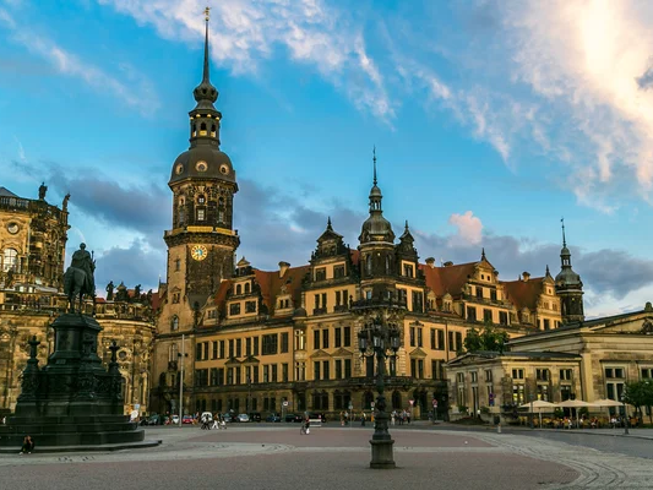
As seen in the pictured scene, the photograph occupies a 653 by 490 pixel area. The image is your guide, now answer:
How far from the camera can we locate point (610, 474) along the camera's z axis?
956 inches

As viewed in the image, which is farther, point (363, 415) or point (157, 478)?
point (363, 415)

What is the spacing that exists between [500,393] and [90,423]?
42.4m

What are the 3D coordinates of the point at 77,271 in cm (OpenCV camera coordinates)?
(-1284, 136, 4252)

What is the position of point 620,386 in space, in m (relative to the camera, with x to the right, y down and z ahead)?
(26.90, 12.94, 75.15)

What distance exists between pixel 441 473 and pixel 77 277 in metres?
24.4

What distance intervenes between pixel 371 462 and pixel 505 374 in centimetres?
4654

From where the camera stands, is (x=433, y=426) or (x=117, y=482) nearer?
(x=117, y=482)

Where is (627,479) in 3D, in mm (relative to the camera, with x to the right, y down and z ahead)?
(8312, 6470, 22657)

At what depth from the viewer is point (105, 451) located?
36.1 metres

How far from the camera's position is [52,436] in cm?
3692

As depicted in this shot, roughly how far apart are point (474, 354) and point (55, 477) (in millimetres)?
56628

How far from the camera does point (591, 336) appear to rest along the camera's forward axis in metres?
75.3

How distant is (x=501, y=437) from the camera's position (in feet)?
160

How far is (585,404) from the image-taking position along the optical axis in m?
64.9

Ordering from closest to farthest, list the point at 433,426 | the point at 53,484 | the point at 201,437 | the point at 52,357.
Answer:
the point at 53,484, the point at 52,357, the point at 201,437, the point at 433,426

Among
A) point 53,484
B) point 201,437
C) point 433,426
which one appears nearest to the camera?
point 53,484

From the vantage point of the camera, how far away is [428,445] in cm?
4117

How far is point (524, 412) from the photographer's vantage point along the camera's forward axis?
70.2 meters

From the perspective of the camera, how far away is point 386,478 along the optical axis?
23369 millimetres

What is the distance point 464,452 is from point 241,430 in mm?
32367

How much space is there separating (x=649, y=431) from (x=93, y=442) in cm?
3809
